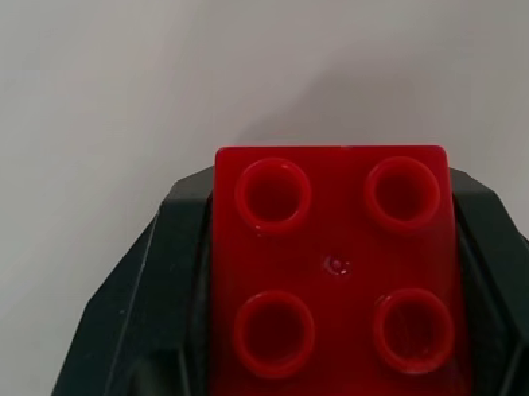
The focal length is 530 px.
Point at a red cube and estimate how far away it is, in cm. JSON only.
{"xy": [339, 299], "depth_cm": 6.6}
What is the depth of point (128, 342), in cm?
5.6
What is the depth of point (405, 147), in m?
0.071
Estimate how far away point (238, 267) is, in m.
0.067
